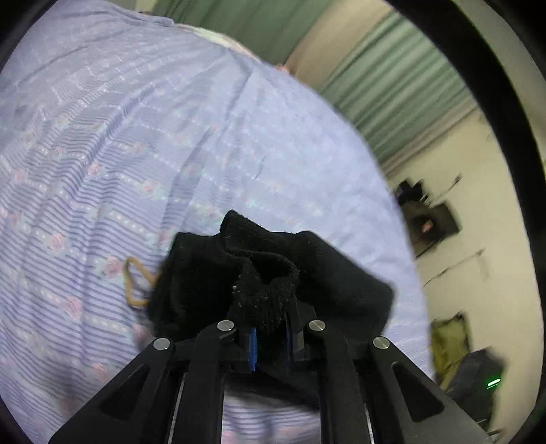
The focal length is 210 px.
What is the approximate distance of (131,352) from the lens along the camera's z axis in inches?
4.93

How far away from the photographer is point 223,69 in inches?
18.79

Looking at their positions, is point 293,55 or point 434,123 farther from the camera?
point 434,123

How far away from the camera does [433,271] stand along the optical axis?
5.545ft

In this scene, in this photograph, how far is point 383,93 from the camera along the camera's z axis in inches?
59.95

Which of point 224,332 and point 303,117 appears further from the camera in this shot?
point 303,117

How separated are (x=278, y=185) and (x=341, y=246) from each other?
0.525 feet

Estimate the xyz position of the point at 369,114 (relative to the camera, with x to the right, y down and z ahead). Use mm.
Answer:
(1012, -1197, 1752)

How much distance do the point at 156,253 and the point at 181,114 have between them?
240 mm

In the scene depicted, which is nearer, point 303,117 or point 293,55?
point 303,117

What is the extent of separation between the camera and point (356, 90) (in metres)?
1.567

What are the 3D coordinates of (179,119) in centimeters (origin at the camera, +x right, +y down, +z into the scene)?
(-14.4, -17.7, 27.7)

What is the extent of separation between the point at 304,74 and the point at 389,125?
1048 mm

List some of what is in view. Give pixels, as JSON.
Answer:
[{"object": "tan rubber band", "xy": [134, 283]}, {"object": "pants", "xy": [266, 291]}]

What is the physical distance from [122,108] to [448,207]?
2.707 meters

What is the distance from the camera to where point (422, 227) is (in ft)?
5.515

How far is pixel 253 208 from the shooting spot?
282 millimetres

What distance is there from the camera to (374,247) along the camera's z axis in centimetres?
47.2
